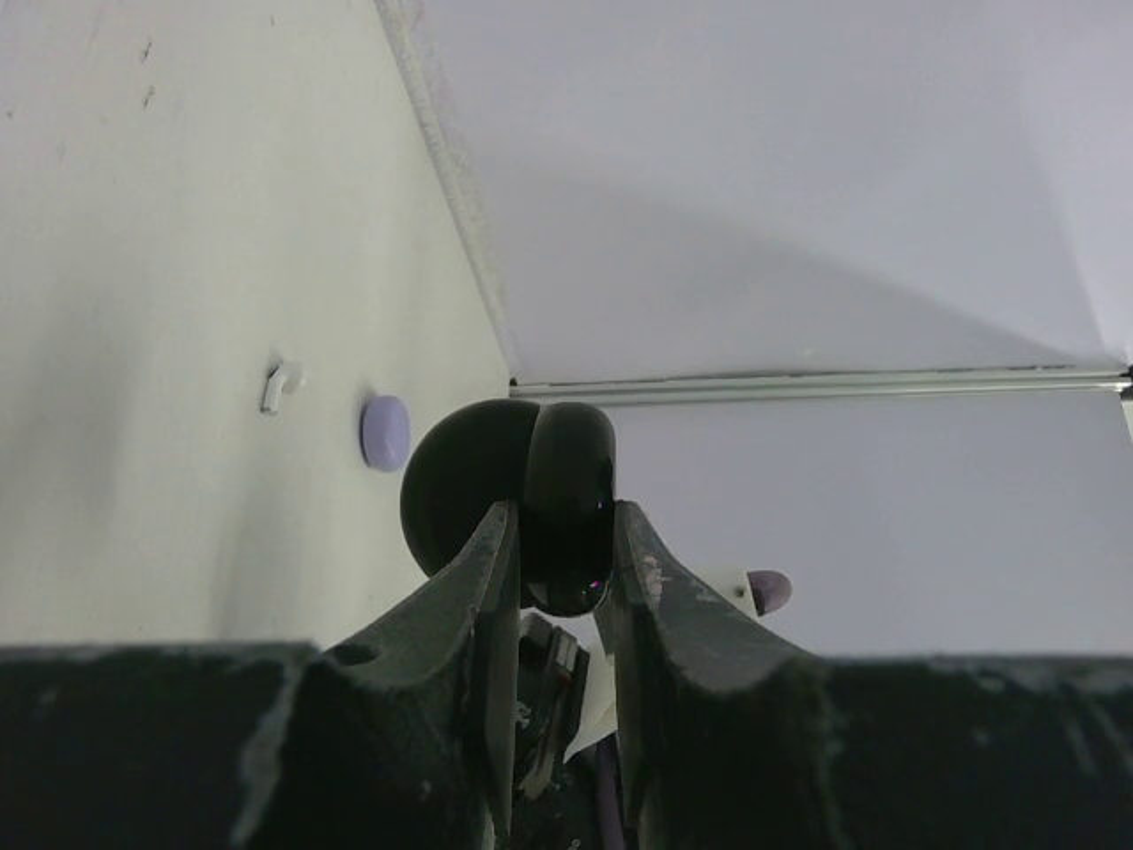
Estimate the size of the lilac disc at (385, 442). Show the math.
Real size ~ 4.6 cm
Edges: (385, 397), (385, 470)
Size in the image = 470 - 397 = 73 px
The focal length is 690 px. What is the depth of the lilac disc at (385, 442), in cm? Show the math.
Depth = focal length * real size / size in the image = 690 * 4.6 / 73 = 43.5 cm
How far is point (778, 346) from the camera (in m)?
0.96
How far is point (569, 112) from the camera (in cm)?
58.0
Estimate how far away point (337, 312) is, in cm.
39.6
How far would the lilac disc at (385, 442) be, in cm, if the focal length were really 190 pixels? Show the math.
Depth = focal length * real size / size in the image = 190 * 4.6 / 73 = 12.0 cm
